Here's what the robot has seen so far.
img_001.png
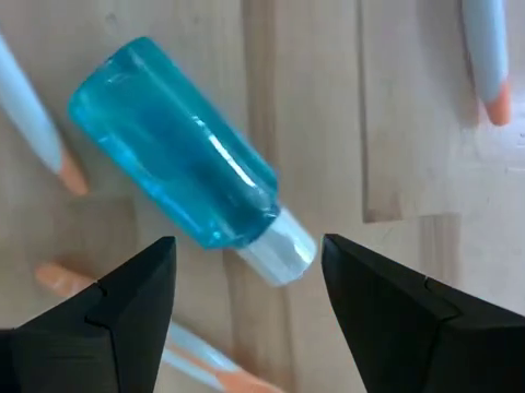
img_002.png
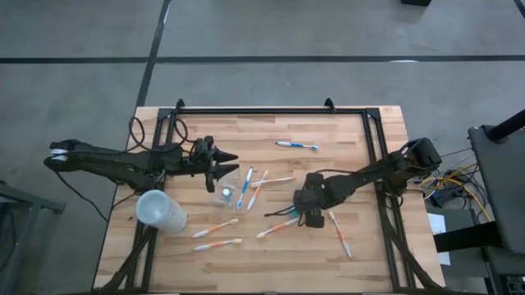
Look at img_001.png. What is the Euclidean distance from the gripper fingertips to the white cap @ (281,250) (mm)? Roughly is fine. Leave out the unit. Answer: 12
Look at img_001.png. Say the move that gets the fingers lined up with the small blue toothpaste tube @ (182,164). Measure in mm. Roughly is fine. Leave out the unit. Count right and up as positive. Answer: -23, 25
